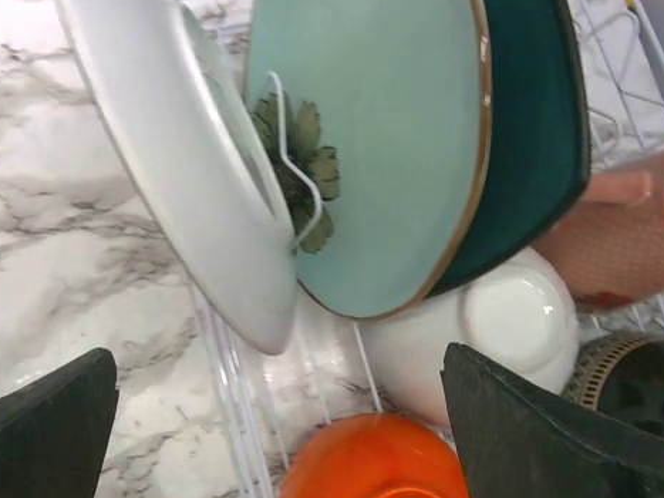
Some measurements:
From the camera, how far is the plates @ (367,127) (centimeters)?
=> 26.8 cm
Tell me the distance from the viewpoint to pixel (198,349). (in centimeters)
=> 33.4 cm
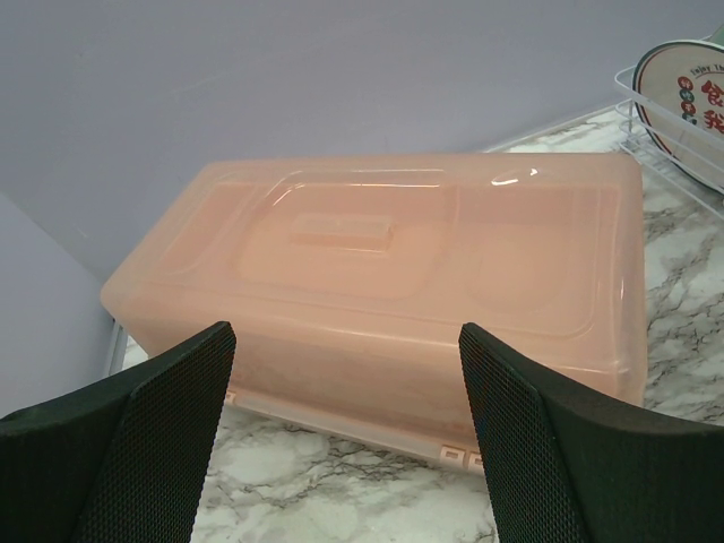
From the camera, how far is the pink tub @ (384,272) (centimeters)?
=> 30.2 cm
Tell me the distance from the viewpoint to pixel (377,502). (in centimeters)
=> 40.4 cm
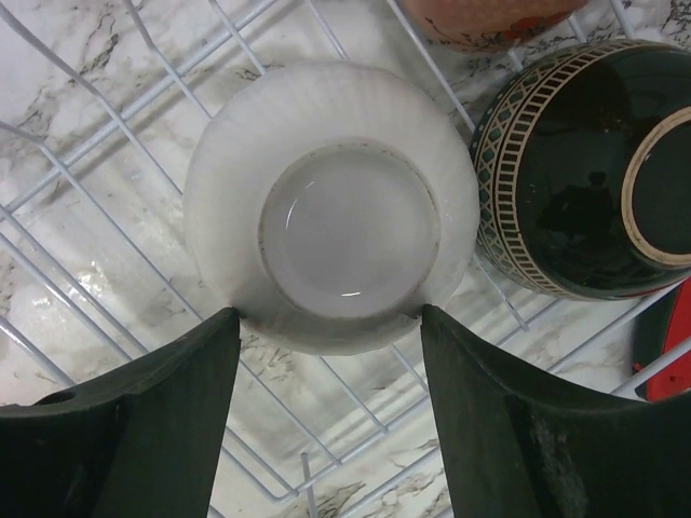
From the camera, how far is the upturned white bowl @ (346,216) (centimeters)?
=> 13.5 cm
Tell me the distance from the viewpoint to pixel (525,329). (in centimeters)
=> 22.1 cm
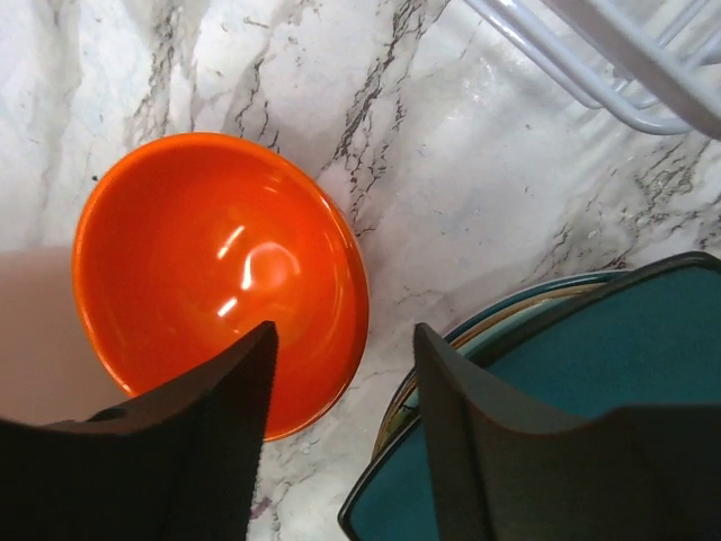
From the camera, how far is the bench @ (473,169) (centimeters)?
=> 17.9 cm
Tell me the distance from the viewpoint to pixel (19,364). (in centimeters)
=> 16.8 cm
